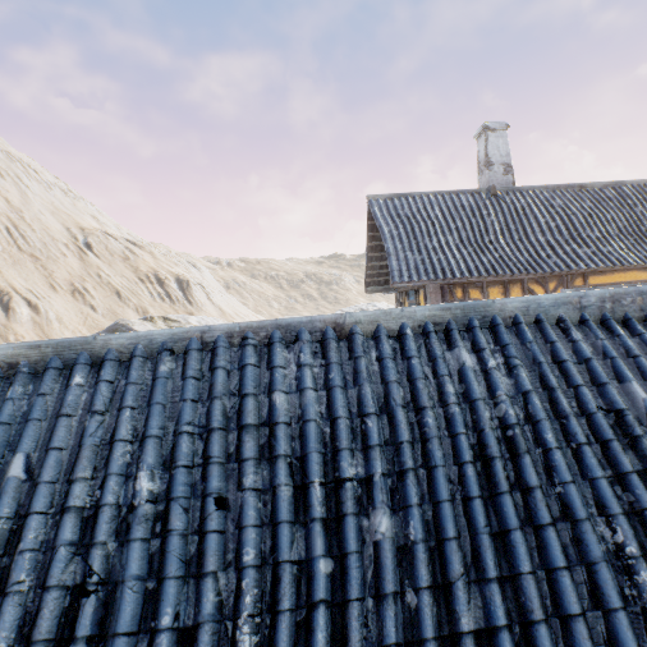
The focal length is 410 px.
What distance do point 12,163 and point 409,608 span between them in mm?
96460

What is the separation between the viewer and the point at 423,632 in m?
2.05

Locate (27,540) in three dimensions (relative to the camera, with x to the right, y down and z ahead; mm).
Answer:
(-1500, 1102, 2300)

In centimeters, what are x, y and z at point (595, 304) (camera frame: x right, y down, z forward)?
(219, -15, 311)

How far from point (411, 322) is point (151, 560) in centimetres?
213

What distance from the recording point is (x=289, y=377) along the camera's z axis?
287cm

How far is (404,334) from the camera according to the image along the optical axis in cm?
301

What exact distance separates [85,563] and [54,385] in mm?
1161

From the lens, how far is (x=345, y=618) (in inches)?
83.2

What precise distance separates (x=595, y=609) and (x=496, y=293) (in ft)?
33.1

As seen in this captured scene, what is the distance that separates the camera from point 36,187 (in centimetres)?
7530

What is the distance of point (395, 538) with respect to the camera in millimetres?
2322

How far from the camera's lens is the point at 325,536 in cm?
232

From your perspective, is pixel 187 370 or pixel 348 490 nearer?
pixel 348 490

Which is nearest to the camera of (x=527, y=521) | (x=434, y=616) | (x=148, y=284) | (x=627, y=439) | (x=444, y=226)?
(x=434, y=616)

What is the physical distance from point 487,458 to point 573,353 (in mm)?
1123

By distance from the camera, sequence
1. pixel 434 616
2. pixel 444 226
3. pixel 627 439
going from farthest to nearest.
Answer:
1. pixel 444 226
2. pixel 627 439
3. pixel 434 616

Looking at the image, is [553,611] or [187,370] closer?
[553,611]

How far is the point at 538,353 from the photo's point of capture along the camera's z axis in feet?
9.41

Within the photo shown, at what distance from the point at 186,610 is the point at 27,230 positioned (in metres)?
73.3

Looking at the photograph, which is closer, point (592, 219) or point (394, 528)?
point (394, 528)

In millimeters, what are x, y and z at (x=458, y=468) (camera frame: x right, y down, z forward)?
(832, 880, 2488)

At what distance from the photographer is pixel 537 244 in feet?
38.3
